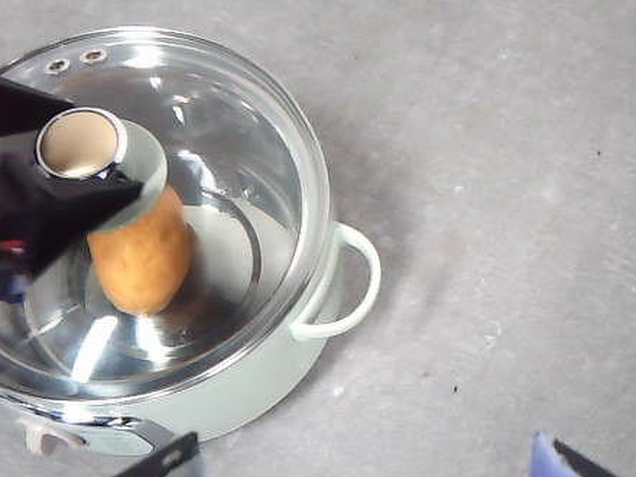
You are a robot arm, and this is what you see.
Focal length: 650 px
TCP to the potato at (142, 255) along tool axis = 0.267 meters
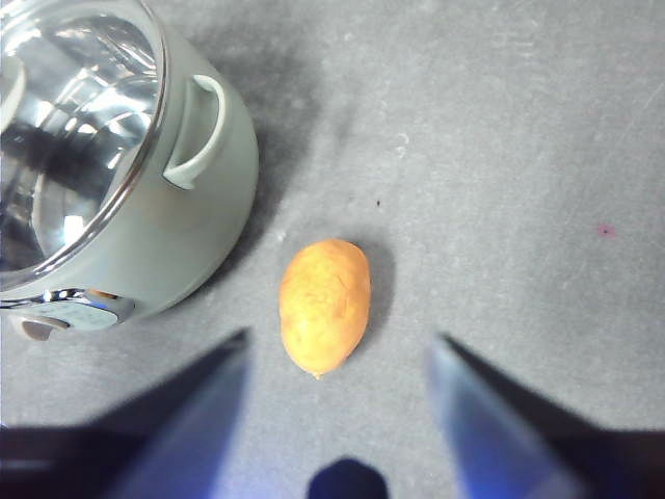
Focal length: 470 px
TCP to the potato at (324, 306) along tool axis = 0.152 meters
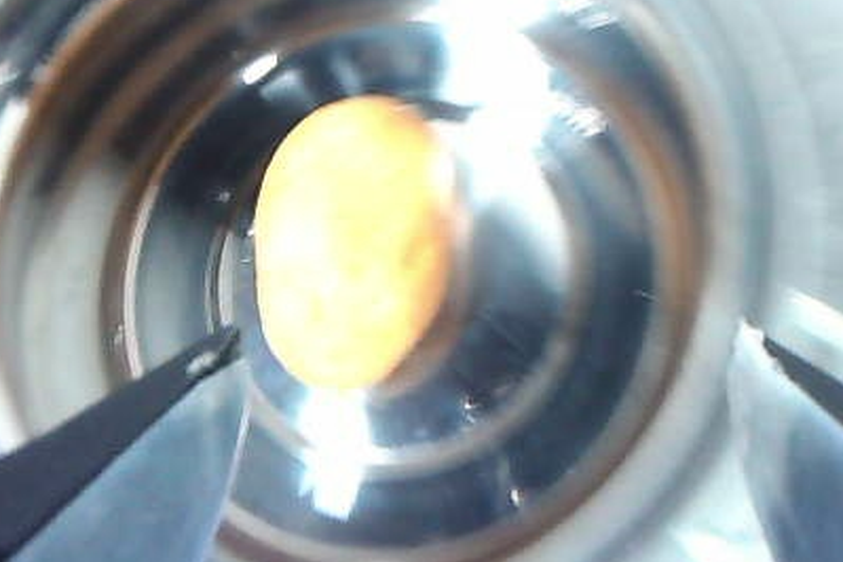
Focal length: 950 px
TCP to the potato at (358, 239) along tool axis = 0.126 meters
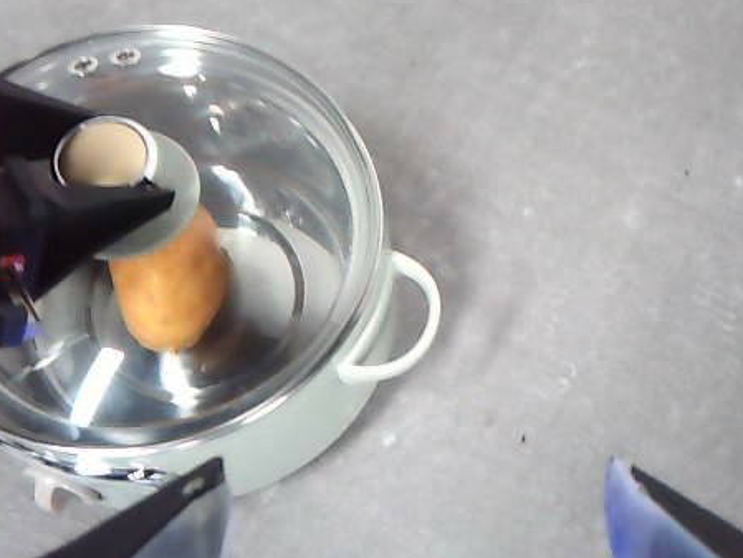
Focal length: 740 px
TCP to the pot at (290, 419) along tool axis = 0.212 meters
